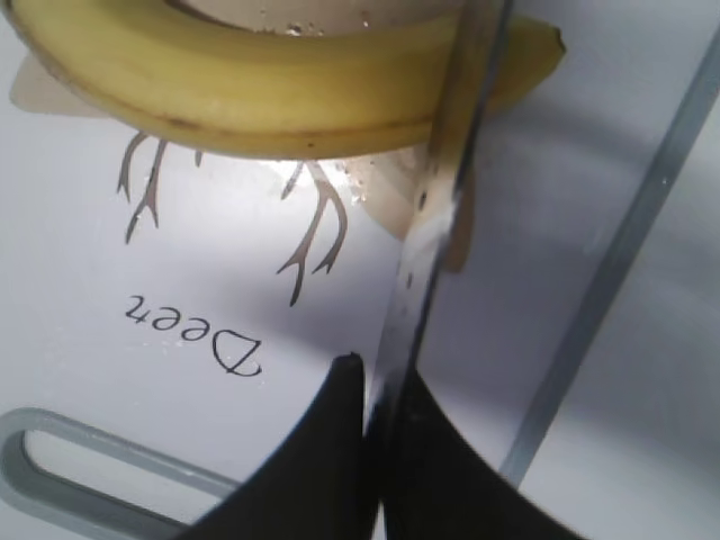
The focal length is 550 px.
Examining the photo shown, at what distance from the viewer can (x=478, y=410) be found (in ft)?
0.588

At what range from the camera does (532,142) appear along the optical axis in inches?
6.29

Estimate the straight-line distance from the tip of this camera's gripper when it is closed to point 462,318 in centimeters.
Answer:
6.1

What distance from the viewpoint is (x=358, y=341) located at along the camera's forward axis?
0.175 m

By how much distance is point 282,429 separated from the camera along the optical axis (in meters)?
0.184

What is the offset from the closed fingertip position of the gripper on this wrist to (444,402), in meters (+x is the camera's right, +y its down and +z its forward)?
(0.024, 0.016, 0.059)

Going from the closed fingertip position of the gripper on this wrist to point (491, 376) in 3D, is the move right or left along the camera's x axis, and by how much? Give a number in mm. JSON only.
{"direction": "right", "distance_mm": 39}

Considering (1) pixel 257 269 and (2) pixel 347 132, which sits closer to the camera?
(2) pixel 347 132

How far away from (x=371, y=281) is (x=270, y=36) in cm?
7.5

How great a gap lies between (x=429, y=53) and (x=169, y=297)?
108 mm

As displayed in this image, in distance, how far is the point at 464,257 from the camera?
16.8 centimetres

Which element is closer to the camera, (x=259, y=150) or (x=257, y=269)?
(x=259, y=150)

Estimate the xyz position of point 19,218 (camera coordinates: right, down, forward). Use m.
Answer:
(-0.106, -0.010, 0.172)

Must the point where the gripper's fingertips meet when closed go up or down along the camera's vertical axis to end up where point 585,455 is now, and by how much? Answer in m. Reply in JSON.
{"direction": "down", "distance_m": 0.035}

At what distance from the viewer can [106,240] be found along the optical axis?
0.565 ft

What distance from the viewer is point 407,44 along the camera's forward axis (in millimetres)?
129

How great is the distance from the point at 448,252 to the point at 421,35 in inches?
2.54

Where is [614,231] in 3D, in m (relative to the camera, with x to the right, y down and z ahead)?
(0.075, -0.006, 0.165)

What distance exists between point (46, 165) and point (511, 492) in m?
0.161

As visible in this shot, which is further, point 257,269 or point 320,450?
point 257,269

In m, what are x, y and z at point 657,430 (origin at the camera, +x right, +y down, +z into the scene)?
(0.096, 0.058, 0.181)

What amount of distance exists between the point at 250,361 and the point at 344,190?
0.064 m

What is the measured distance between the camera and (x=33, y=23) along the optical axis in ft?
0.424

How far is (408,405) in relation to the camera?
9.4cm

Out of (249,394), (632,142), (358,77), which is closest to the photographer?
(358,77)

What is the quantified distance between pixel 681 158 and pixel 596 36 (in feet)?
0.140

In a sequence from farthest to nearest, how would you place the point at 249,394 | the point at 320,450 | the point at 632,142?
the point at 249,394, the point at 632,142, the point at 320,450
